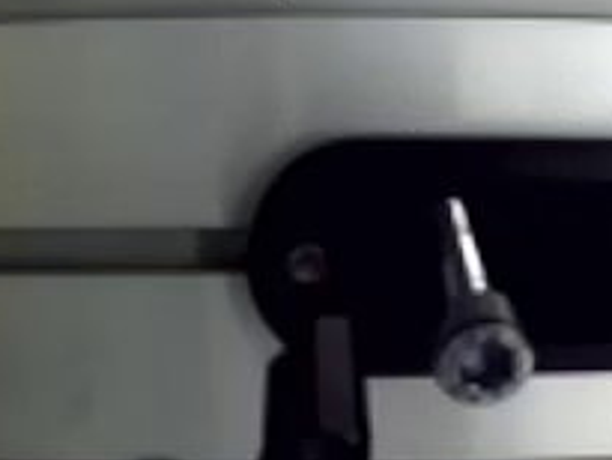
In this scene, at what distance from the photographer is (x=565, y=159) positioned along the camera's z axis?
0.215 m

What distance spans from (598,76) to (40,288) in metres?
0.118

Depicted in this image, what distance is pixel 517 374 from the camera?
0.172m

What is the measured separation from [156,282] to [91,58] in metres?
0.046

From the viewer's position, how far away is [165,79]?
217 mm

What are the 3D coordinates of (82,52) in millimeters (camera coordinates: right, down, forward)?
(-43, -34, 215)

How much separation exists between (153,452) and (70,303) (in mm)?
36

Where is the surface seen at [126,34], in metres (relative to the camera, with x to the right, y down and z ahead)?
(-0.034, -0.037, 0.215)

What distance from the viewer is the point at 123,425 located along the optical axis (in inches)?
9.08

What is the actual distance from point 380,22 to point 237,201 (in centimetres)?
4.4

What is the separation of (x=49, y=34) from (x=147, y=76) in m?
0.021

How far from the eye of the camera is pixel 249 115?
0.716ft

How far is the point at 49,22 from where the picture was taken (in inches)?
8.43

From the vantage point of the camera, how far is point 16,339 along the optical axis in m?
0.227

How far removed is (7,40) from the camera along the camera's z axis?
0.215 m

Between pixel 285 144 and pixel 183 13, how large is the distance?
0.032 metres

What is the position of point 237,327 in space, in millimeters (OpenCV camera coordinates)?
(-14, 19, 227)

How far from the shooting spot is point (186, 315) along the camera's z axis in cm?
22.6
